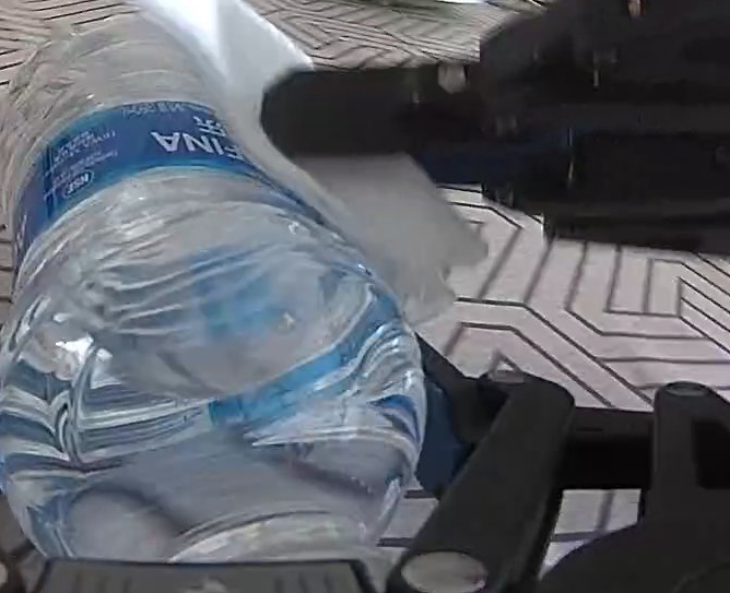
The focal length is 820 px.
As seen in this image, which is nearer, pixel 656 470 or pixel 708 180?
pixel 656 470

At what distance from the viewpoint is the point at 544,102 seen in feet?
0.414

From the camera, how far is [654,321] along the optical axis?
0.261 metres

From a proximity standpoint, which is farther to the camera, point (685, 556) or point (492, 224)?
point (492, 224)

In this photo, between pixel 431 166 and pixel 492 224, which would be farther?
pixel 492 224

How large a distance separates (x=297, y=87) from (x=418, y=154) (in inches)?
0.94

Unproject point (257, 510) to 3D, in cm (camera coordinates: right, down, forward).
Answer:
(-1.3, 2.9, 10.5)

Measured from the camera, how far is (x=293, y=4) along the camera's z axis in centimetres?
50.5

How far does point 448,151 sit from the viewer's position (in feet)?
0.458

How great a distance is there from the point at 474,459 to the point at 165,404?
4.1 centimetres

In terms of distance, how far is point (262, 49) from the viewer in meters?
0.150

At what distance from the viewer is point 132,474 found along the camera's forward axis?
4.03 inches

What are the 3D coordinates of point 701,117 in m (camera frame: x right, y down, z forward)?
(0.057, -0.027, 0.125)

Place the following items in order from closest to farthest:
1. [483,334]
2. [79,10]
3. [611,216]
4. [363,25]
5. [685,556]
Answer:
1. [685,556]
2. [611,216]
3. [483,334]
4. [79,10]
5. [363,25]

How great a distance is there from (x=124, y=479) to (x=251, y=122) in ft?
0.225

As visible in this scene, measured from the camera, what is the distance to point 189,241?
0.109m

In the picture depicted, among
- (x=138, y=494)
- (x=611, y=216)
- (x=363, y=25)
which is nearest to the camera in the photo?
(x=138, y=494)

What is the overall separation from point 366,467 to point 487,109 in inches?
2.43

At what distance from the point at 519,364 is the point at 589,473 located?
12.4cm

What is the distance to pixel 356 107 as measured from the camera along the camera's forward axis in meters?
0.137

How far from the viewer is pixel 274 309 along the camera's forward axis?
0.353 feet

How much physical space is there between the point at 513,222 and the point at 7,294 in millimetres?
185

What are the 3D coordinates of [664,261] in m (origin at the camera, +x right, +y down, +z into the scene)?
(0.118, -0.010, 0.306)
